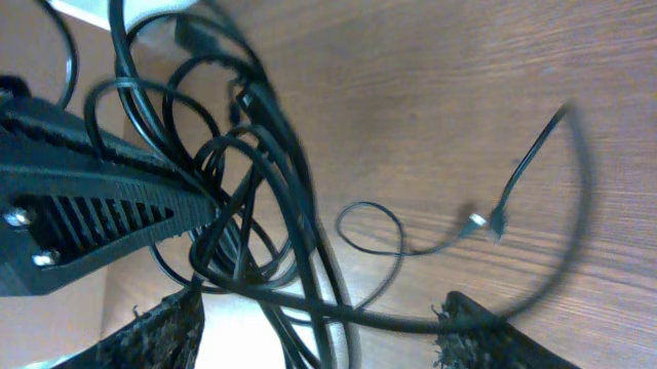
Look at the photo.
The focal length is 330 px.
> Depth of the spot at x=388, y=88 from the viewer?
~15 in
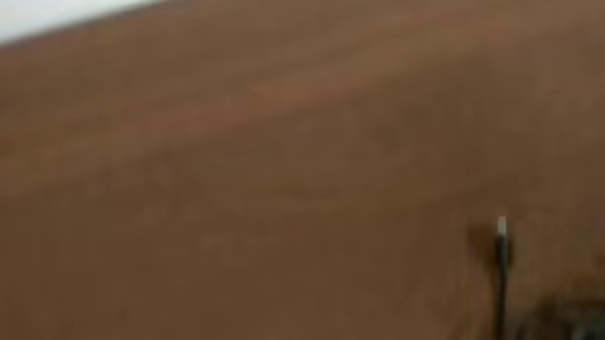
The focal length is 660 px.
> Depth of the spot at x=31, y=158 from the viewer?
~18 in
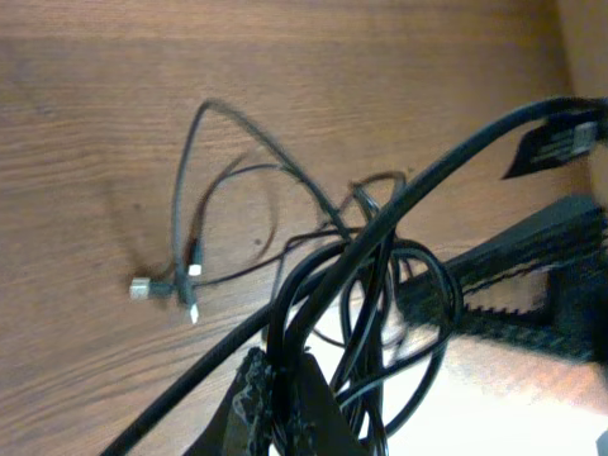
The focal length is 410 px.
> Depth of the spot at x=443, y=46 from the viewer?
~22 in
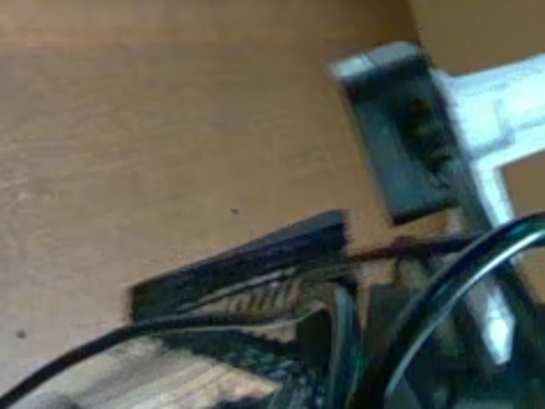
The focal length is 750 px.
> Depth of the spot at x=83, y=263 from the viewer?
~21 in
